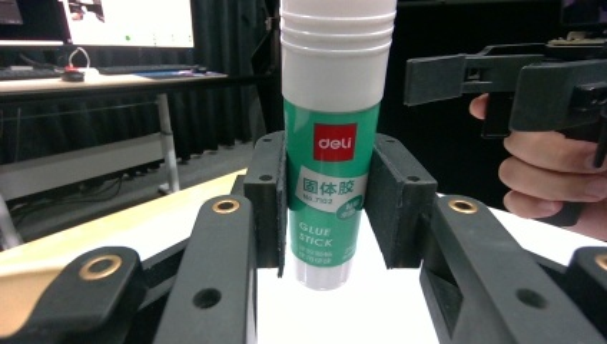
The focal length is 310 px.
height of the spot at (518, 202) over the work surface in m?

It's 0.121 m up.

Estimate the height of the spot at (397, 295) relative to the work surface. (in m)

Its height is 0.000 m.

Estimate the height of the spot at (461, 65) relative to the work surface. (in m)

It's 0.209 m up.

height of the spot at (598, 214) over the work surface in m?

Its height is 0.117 m.

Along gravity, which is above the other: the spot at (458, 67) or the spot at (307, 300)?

The spot at (458, 67) is higher.

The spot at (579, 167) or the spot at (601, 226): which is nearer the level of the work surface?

The spot at (601, 226) is lower.

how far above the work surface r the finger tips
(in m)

I'd estimate 0.171 m.

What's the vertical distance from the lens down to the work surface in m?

The camera is at 0.210 m.

